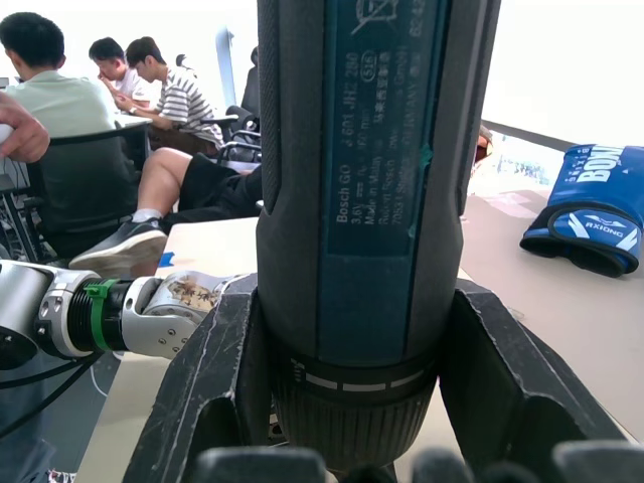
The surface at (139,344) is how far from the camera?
Approximately 28.2 cm.
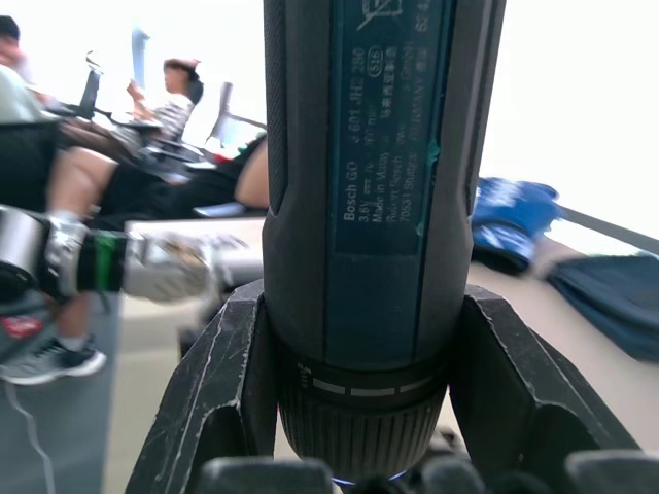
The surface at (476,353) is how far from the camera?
Approximately 7.2 cm.
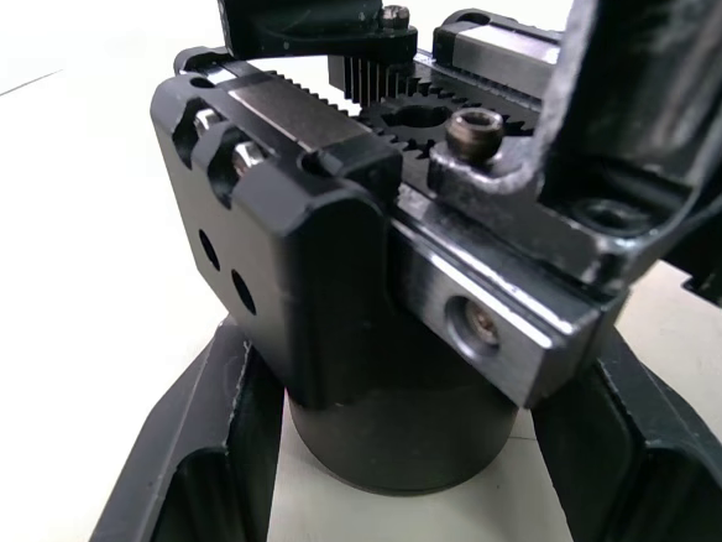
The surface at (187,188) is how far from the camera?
Approximately 6.7 cm.
